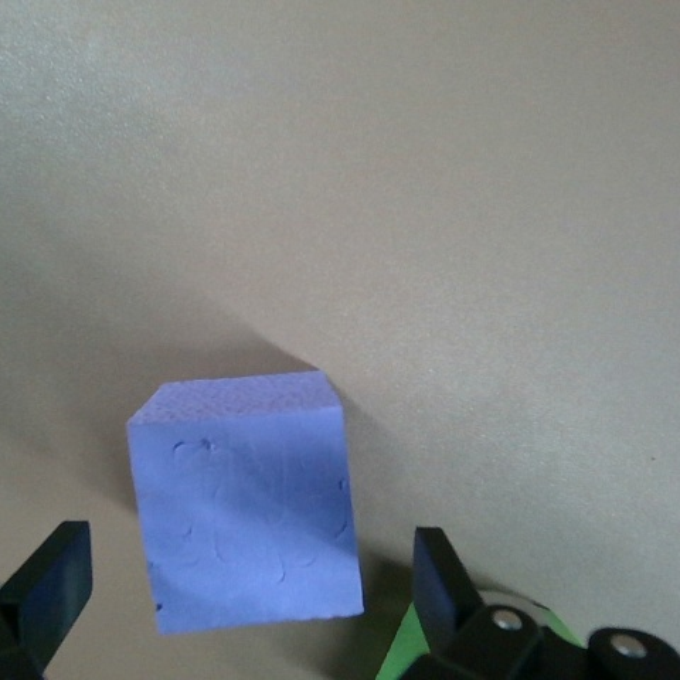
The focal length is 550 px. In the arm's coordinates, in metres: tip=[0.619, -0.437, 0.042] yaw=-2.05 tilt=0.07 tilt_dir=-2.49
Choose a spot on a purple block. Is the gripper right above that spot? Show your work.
Purple block: at (252, 500)
Going straight down, the gripper lands at: (253, 553)
Gap right in the image ≈ 0.001 m
Gap up in the image ≈ 0.024 m
Image right, in the arm's axes = (cos(yaw), sin(yaw)) = (cos(-2.05), sin(-2.05)) = (-0.461, -0.887)
Image up, in the arm's axes = (-sin(yaw), cos(yaw)) = (0.887, -0.461)
Move = gap right × image right + gap up × image up = 0.001 × (-0.461, -0.887) + 0.024 × (0.887, -0.461) = (0.021, -0.012) m
New position = tip + move = (0.619, -0.437) + (0.021, -0.012) = (0.640, -0.449) m
Length of the move = √(0.021² + (-0.012)²) = 0.024 m
Lined up (within 0.02 m)? 0.024 ≥ 0.02, so no
